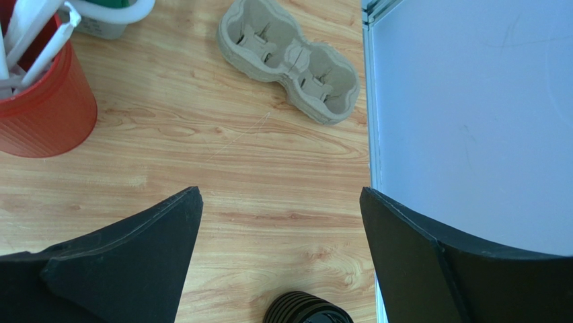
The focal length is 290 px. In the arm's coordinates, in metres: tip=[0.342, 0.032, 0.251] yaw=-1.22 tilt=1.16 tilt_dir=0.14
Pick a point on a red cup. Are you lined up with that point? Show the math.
Red cup: pixel (48, 116)
Going straight down, the gripper lands at: (200, 213)
Offset right in the picture ≈ -0.139 m
Offset up in the picture ≈ 0.067 m
Picture right, in the arm's axes = (cos(yaw), sin(yaw)) = (cos(-1.22), sin(-1.22)) = (0.344, -0.939)
Picture up, in the arm's axes = (-sin(yaw), cos(yaw)) = (0.939, 0.344)
Move = offset right * picture right + offset up * picture up = -0.139 * (0.344, -0.939) + 0.067 * (0.939, 0.344) = (0.015, 0.154) m
New position = tip + move = (0.342, 0.032) + (0.015, 0.154) = (0.357, 0.186) m
Length of the move = sqrt(0.015^2 + 0.154^2) = 0.155 m
Lined up (within 0.02 m)? 0.155 >= 0.02, so no
